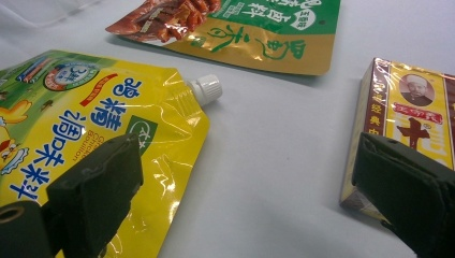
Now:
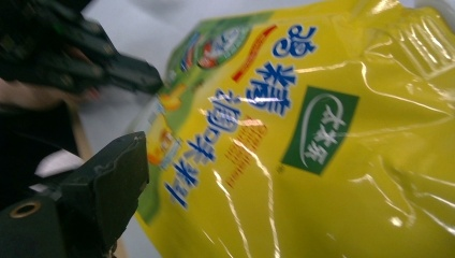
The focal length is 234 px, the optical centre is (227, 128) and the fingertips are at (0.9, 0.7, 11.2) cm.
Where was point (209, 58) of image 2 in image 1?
[58, 83]
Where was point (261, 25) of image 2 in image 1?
[106, 69]
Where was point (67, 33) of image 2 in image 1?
out of view
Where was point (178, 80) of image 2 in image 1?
[18, 93]
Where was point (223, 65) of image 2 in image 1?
[71, 91]
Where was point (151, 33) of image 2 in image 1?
out of view
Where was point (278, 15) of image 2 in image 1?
[119, 65]
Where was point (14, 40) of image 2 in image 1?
out of view
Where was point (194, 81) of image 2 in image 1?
[42, 100]
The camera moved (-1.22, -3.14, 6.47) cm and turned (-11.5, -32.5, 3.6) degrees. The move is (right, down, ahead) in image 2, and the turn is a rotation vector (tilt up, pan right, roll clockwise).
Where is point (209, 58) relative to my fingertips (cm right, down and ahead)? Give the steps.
Same point in image 1: (58, 83)
Lens distortion: small
Without the rotation = (58, 83) rotated by (11.5, 32.5, -3.6) degrees = (207, 50)
Parallax in y = 50 - 58 = -8 px, too small to triangulate
Estimated depth ≈ 14.3 cm
Right of the camera = (x - centre x) * depth / focal length = (209 - 227) * 14.3 / 234 = -1.1 cm
Down from the camera = (y - centre y) * depth / focal length = (58 - 128) * 14.3 / 234 = -4.3 cm
Offset = (right, down, depth) - fingertips = (-1.1, -4.3, 14.3) - (0.9, 0.7, 11.2) = (-2.0, -5.0, 3.1) cm
Is that point where the fingertips would close? no
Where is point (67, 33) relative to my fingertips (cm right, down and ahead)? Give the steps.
Same point in image 1: out of view, so can't triangulate
Estimated depth ≈ 18.1 cm
Right of the camera = (x - centre x) * depth / focal length = (67 - 227) * 18.1 / 234 = -12.4 cm
Down from the camera = (y - centre y) * depth / focal length = (33 - 128) * 18.1 / 234 = -7.3 cm
Offset = (right, down, depth) - fingertips = (-12.4, -7.3, 18.1) - (0.9, 0.7, 11.2) = (-13.3, -8.0, 6.9) cm
Is that point where the fingertips would close? no
